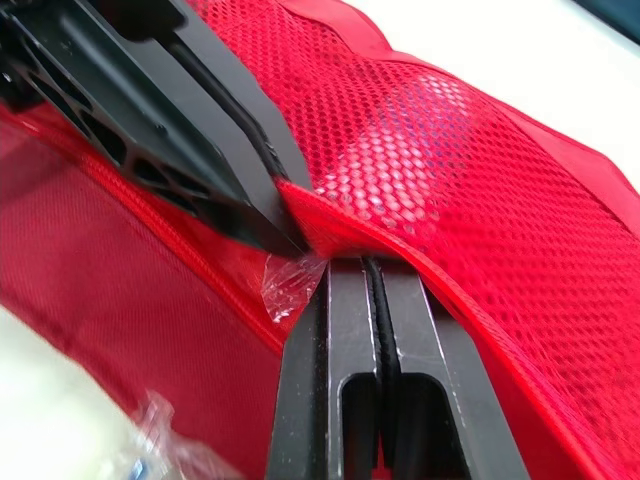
Which is the far one, the spot at pixel (587, 152) or the spot at pixel (40, 364)?
the spot at pixel (587, 152)
Distance from camera to the spot at pixel (96, 290) minus distance to the spot at pixel (426, 287): what is it?
about 34 millimeters
Compute the depth of the spot at pixel (385, 130) in camera coordinates.
about 135 millimeters
What distance separates the spot at pixel (252, 80) from the camera?
about 100 millimeters
The spot at pixel (40, 364) is how far from the spot at pixel (385, 130)?
about 124 millimeters
Estimate depth: the spot at pixel (427, 306).
about 68 millimeters
